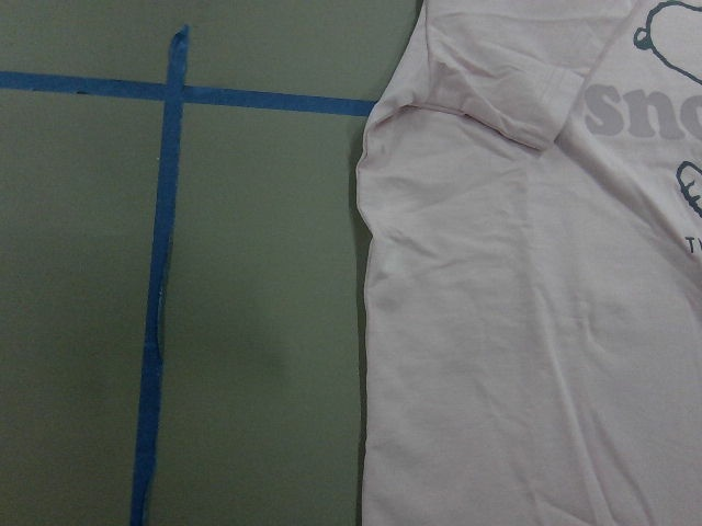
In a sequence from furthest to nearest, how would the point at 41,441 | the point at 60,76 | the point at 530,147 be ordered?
the point at 530,147 > the point at 60,76 > the point at 41,441

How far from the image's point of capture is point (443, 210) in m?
0.289

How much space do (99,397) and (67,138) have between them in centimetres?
13.3

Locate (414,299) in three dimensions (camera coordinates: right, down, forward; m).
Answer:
(0.034, 0.018, 0.277)

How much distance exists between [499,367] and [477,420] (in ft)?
0.100

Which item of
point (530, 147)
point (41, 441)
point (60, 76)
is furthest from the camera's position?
point (530, 147)

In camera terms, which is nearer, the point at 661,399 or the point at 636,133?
the point at 661,399

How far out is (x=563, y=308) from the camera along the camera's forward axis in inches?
11.38

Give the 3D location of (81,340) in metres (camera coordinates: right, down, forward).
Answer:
(-0.132, 0.036, 0.248)

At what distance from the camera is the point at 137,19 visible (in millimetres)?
282

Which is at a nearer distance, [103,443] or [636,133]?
[103,443]

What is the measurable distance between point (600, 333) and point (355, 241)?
149 mm

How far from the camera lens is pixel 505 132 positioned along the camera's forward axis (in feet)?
0.984

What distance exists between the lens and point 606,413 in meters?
0.282

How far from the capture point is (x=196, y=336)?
0.257 m

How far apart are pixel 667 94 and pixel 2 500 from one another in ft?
1.424

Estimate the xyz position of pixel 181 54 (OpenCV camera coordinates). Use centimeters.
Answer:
(-9.4, -11.7, 28.2)

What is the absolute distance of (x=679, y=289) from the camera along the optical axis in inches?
11.93

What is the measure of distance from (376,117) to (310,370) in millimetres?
145

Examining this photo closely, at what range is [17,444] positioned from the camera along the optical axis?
236 millimetres

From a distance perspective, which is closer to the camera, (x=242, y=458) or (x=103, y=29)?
(x=242, y=458)

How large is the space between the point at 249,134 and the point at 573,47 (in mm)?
212

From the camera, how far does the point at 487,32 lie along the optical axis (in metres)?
0.314
